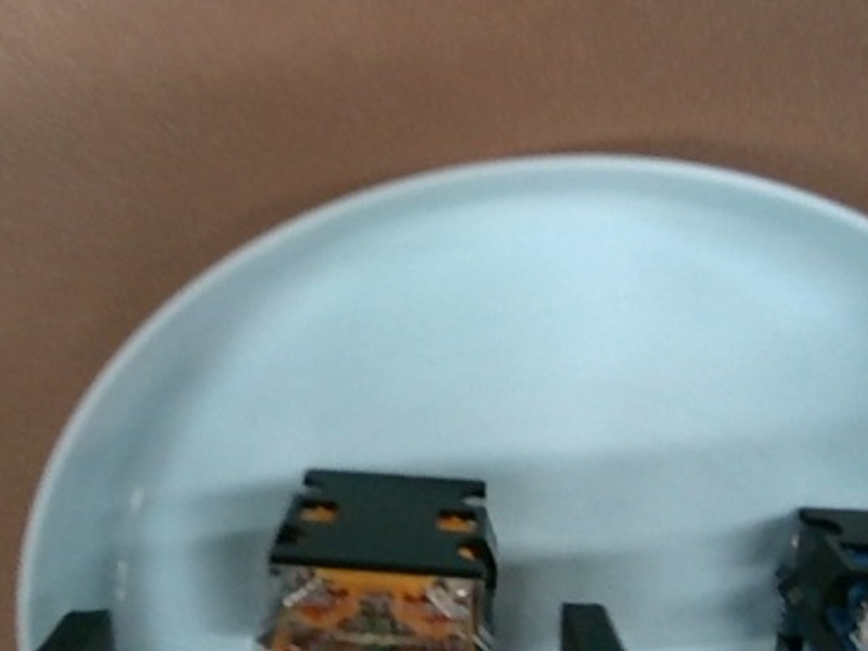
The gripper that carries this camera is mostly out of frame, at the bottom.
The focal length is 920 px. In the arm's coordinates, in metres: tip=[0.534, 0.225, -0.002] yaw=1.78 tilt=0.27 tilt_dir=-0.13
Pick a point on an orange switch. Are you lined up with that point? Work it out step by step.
Orange switch: pixel (377, 628)
Going straight down, the gripper lands at: (342, 641)
Error right in the image ≈ 0.009 m
Error up in the image ≈ 0.020 m
Image right, in the arm's axes = (cos(yaw), sin(yaw)) = (cos(1.78), sin(1.78)) = (-0.208, 0.978)
Image up, in the arm's axes = (-sin(yaw), cos(yaw)) = (-0.978, -0.208)
Move = error right × image right + error up × image up = 0.009 × (-0.208, 0.978) + 0.020 × (-0.978, -0.208) = (-0.021, 0.005) m
New position = tip + move = (0.534, 0.225) + (-0.021, 0.005) = (0.513, 0.230) m
Distance to move = √((-0.021)² + 0.005²) = 0.022 m
Lined up (within 0.02 m)? 0.022 ≥ 0.02, so no
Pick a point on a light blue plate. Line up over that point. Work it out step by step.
Light blue plate: pixel (583, 332)
Going straight down, the gripper lands at: (342, 641)
Error right in the image ≈ 0.041 m
Error up in the image ≈ 0.059 m
Image right, in the arm's axes = (cos(yaw), sin(yaw)) = (cos(1.78), sin(1.78)) = (-0.208, 0.978)
Image up, in the arm's axes = (-sin(yaw), cos(yaw)) = (-0.978, -0.208)
Move = error right × image right + error up × image up = 0.041 × (-0.208, 0.978) + 0.059 × (-0.978, -0.208) = (-0.066, 0.028) m
New position = tip + move = (0.534, 0.225) + (-0.066, 0.028) = (0.468, 0.253) m
Distance to move = √((-0.066)² + 0.028²) = 0.072 m
Lined up already (within 0.02 m)? 0.072 ≥ 0.02, so no
